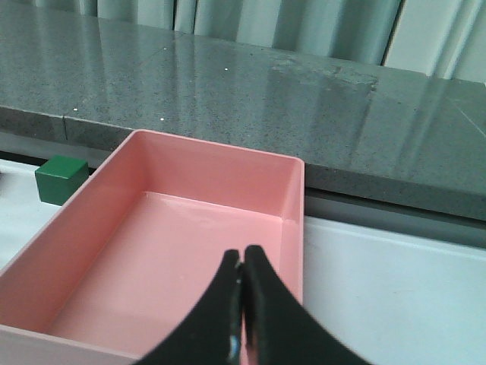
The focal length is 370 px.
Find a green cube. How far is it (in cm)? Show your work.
Pixel: (63, 174)
Edges: (39, 196), (77, 159)
Size in the image = √((77 − 39)² + (196 − 159)²) = 53 px
Physical size ≈ 7.1 cm
Distance = focal length × physical size ÷ size in the image = 370 × 7.1 ÷ 53 = 49.6 cm
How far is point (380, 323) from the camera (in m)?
0.427
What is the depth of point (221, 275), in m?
0.094
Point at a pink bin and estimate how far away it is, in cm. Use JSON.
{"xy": [117, 269], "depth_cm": 43.2}
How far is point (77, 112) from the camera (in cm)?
55.6
